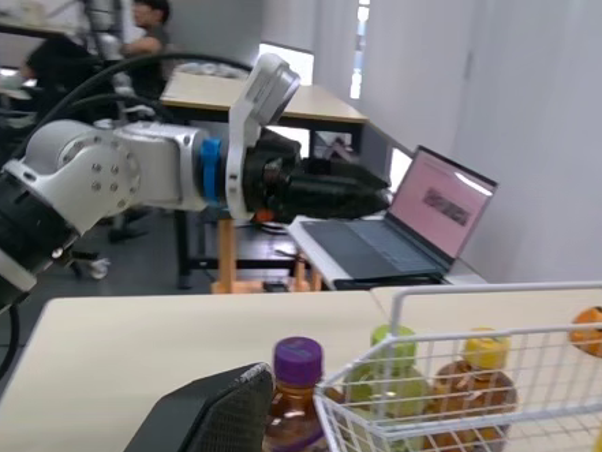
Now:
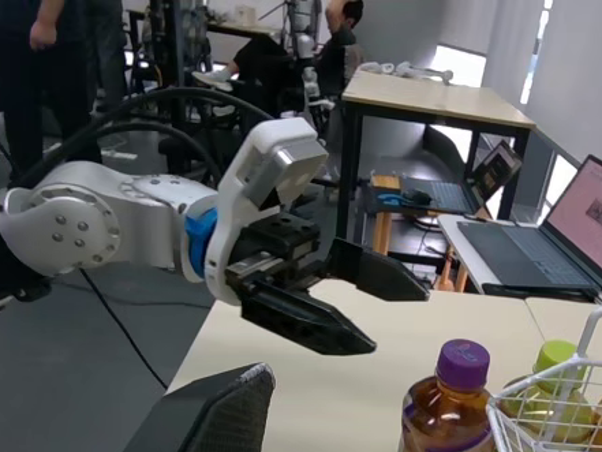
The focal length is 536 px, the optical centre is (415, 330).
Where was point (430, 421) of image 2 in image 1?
[275, 422]
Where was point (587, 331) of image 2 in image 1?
[395, 310]
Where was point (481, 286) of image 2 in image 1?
[332, 282]
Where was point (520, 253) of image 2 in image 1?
[367, 246]
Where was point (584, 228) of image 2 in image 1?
[424, 216]
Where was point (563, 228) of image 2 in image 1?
[404, 218]
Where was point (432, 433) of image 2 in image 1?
[278, 434]
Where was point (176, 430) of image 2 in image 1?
on the gripper
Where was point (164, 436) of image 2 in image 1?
on the gripper
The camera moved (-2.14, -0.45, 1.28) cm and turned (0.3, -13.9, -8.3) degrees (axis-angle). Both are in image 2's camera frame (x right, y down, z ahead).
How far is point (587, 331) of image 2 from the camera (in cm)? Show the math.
Same point in image 1: (395, 310)
Lens distortion: small
Corrected for the turn = (395, 310) rotated by (-0.3, 13.9, 8.3) degrees = (529, 319)
Shift in x = 529 − 587 = -58 px
Pixels from centre = 529 − 415 = 114 px
Depth = (focal length × move right − pixels from centre × move ahead) / shift = (536 × (-2.14) − 114 × 1.28) / (-58) = (-1147.04 − 145.92) / (-58) = -1292.96 / (-58) = 22.3 cm
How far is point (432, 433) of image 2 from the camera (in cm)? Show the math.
Same point in image 1: (278, 434)
Lens distortion: small
Corrected for the turn = (278, 434) rotated by (-0.3, 13.9, 8.3) degrees = (397, 422)
Shift in x = 397 − 432 = -35 px
Pixels from centre = 397 − 415 = -18 px
Depth = (focal length × move right − pixels from centre × move ahead) / shift = (536 × (-2.14) − (-18) × 1.28) / (-35) = (-1147.04 − (-23.04)) / (-35) = -1124 / (-35) = 32.1 cm
